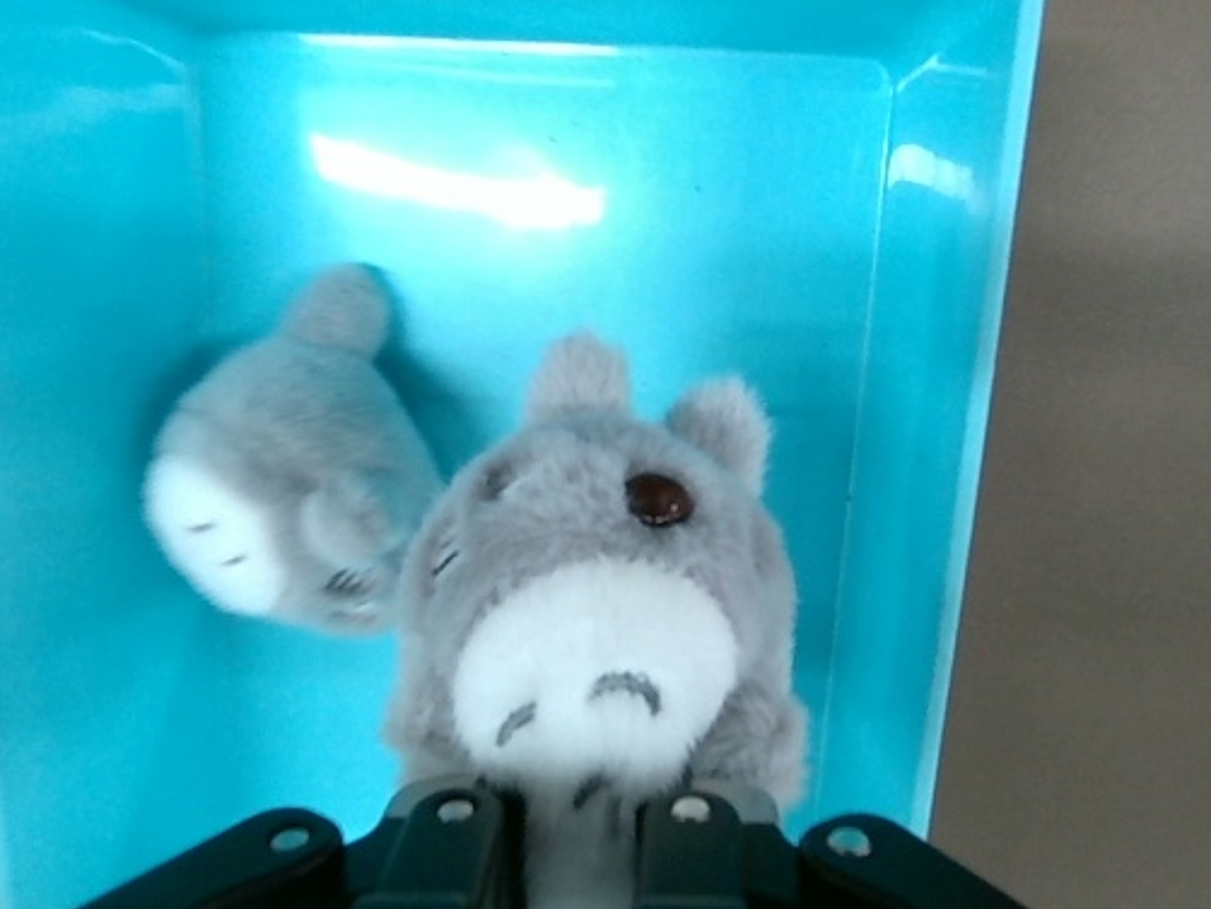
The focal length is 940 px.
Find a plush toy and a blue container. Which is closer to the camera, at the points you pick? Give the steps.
Plush toy: at (290, 490), depth ≈ 23.6 cm
Blue container: at (720, 141), depth ≈ 28.6 cm
Compare the depths: 23.6 < 28.6
Closer: plush toy
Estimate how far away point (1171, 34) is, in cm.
27.0
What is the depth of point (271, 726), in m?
0.34
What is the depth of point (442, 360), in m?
0.31
